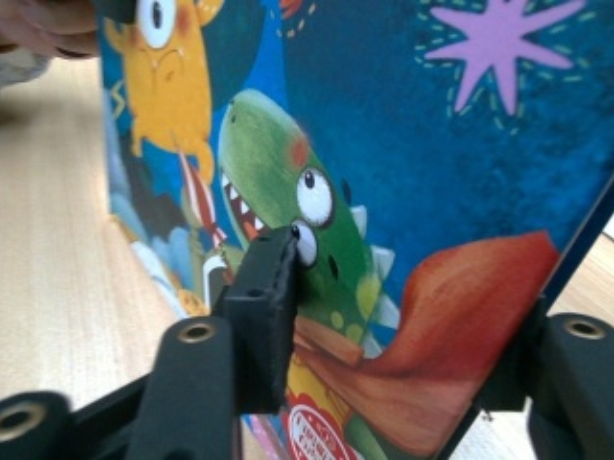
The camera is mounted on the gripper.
[request] How much distance separates the camera from the spot at pixel (524, 292), in centimetres? Tell me briefly.
[reply] Estimated at 6 cm.
[request] Please report the distance between the lens and the cover near (425, 192). Give it in centimetres. Tell me briefly.
[reply] Approximately 7 cm.
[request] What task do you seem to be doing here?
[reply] I seem to be gripping a colourful illustrated book or box with a cartoon dinosaur on it.
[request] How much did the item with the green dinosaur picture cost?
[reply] Can't tell from the photo.
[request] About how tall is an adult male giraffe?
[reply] An adult male giraffe is usually about 5 to 5.5 metres tall.
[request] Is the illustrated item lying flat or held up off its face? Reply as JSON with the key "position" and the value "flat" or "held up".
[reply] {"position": "held up"}
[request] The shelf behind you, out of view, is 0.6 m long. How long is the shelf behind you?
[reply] 0.6 m
